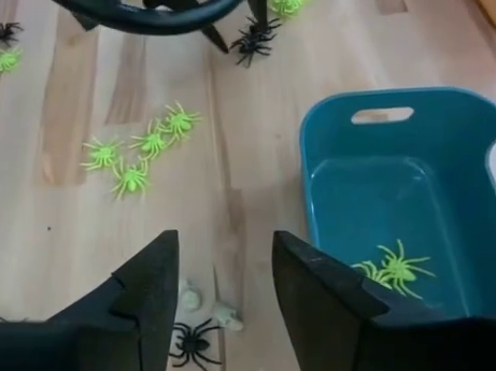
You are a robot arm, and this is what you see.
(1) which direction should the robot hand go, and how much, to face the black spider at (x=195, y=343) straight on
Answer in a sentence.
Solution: Correction is 1.3 cm to the left and 9.5 cm down.
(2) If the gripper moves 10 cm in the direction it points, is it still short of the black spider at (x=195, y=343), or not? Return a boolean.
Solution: false
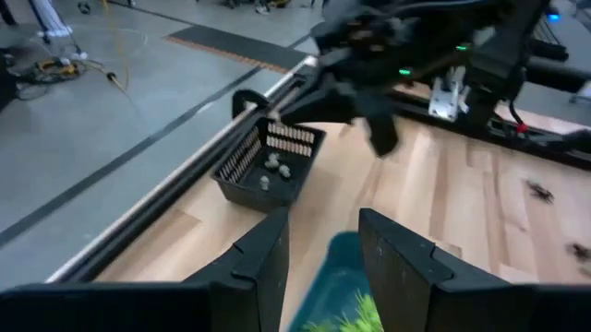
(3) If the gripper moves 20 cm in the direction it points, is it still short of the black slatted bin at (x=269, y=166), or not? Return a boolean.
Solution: true
